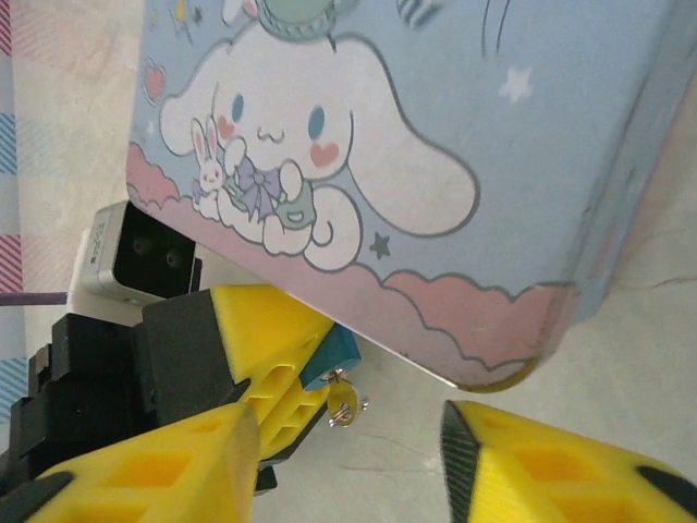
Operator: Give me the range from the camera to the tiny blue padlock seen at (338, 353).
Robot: Somewhere near 5.4 in.
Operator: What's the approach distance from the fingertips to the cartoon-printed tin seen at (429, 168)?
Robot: About 0.8 in, forward only.
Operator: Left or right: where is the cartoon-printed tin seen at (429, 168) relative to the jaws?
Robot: The answer is right.
